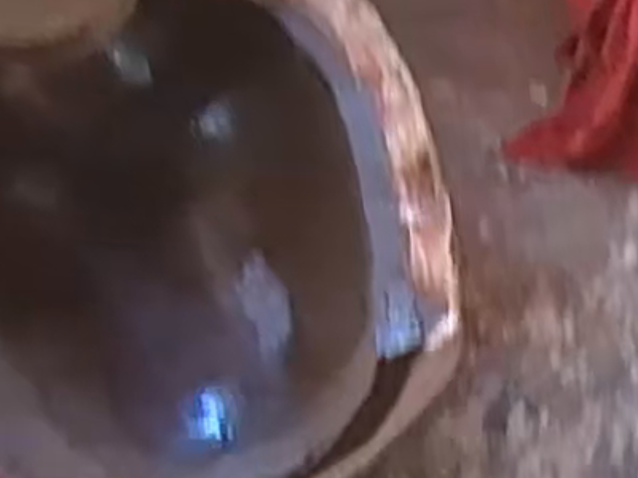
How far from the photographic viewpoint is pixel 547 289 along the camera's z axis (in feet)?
2.18

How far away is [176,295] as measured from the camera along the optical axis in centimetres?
67.7

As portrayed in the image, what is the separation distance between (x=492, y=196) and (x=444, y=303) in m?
0.19

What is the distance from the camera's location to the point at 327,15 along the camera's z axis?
627 mm

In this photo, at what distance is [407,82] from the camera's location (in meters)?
0.60

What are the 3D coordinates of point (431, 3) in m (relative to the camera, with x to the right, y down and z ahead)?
(0.082, -0.170, 0.804)

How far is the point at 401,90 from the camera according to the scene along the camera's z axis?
595 mm

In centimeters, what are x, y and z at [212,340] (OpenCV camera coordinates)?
(-5.7, 5.8, 67.2)

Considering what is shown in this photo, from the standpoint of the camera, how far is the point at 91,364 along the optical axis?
0.66 metres

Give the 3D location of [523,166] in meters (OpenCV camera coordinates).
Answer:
(0.133, -0.047, 0.713)

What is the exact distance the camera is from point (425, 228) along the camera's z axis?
0.56 meters

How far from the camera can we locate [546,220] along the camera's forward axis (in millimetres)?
693

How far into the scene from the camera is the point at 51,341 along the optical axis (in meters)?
0.65

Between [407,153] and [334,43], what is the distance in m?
0.08
